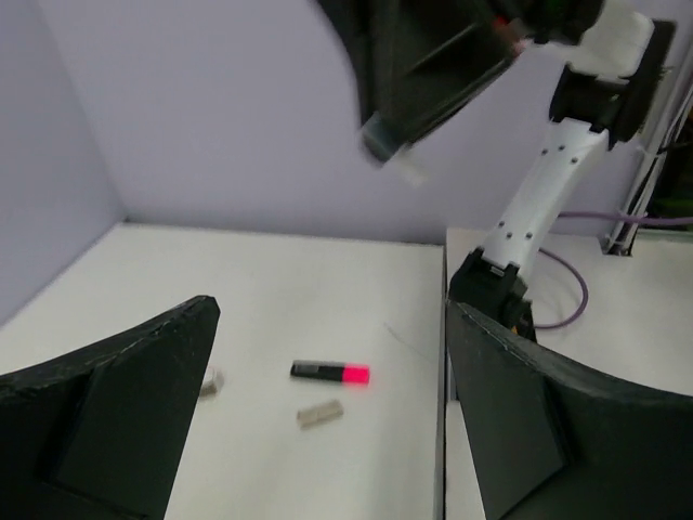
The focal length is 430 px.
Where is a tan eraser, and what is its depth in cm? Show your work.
Location: (326, 412)
Edge pixels: (298, 421), (341, 407)
Size in pixels = √((341 - 298)² + (421 - 407)²) = 45 px
Actual size ≈ 5.5 cm
Distance = focal length · actual size / size in pixels = 430 · 5.5 / 45 = 52.6 cm
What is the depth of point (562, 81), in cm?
49.7
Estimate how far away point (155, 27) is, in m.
0.70
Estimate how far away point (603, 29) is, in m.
0.38
